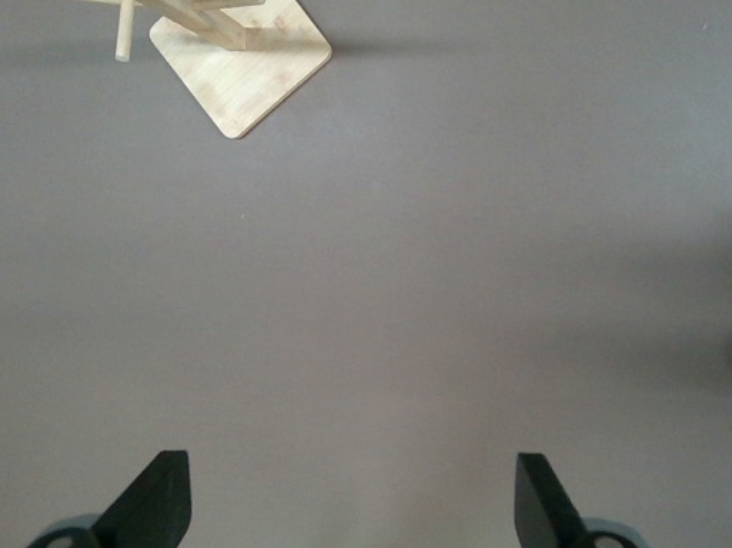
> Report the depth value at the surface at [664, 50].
I'd estimate 0.566 meters.
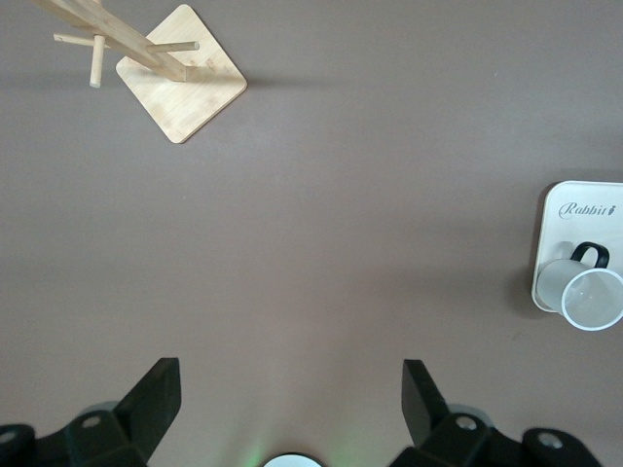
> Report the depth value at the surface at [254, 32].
I'd estimate 0.599 meters.
